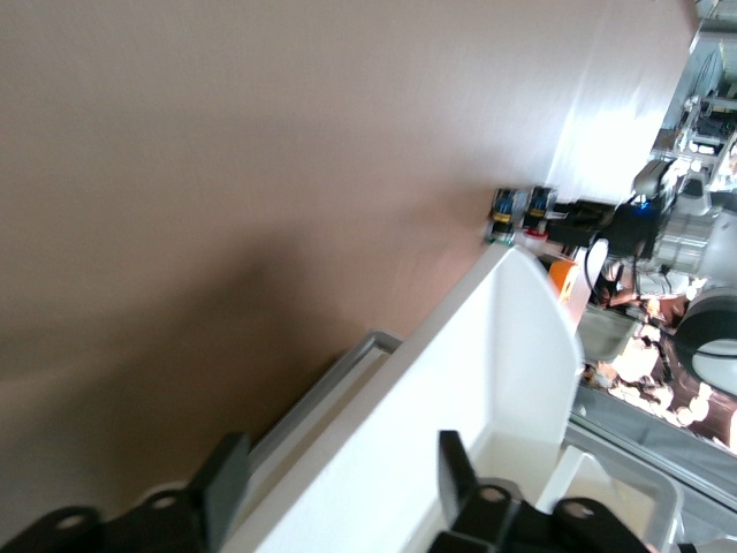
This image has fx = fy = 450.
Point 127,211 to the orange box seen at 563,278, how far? Roughly 27.2 inches.
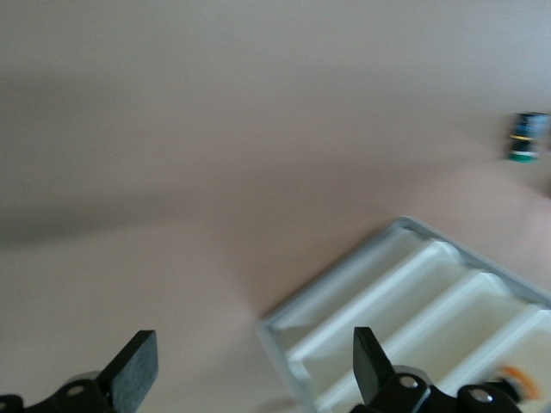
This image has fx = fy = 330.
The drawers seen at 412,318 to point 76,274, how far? Roughly 15.2 inches.
